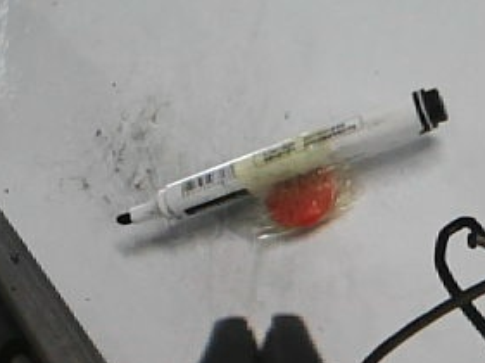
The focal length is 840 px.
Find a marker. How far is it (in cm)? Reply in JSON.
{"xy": [370, 133], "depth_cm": 31.3}
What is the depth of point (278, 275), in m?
0.317
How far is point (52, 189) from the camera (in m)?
0.398
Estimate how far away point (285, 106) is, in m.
0.359
